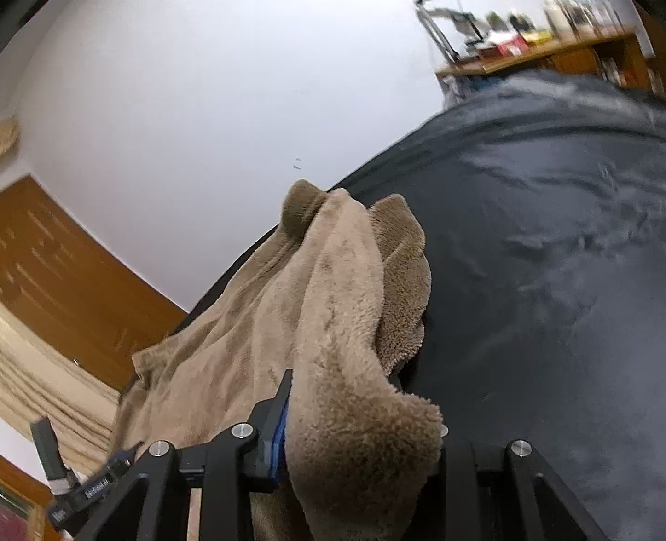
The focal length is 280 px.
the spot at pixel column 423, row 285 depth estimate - 14.0 cm
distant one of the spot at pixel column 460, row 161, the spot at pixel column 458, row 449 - The spot at pixel column 460, row 161
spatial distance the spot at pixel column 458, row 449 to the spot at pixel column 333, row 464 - 3.7 cm
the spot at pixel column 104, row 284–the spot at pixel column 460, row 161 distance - 177.5 cm
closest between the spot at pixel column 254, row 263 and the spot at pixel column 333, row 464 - The spot at pixel column 333, row 464
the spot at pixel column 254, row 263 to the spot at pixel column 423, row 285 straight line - 17.0 cm
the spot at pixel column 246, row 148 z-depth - 130.5 cm
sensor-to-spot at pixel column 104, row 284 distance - 126.2 cm
